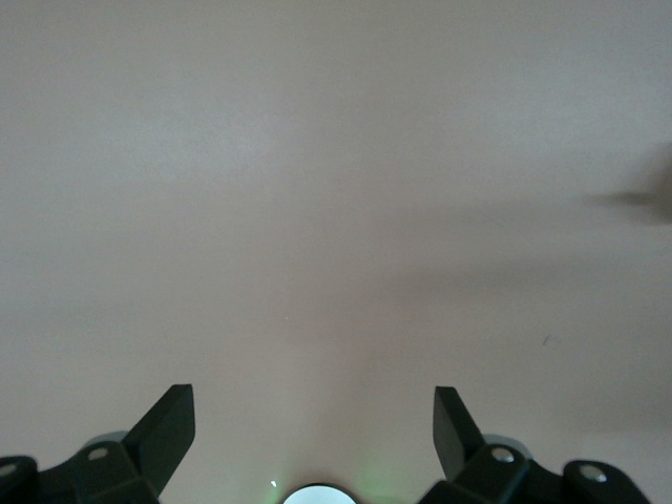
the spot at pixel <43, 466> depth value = 69.4cm
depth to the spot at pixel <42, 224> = 60.7cm
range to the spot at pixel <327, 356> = 64.8cm
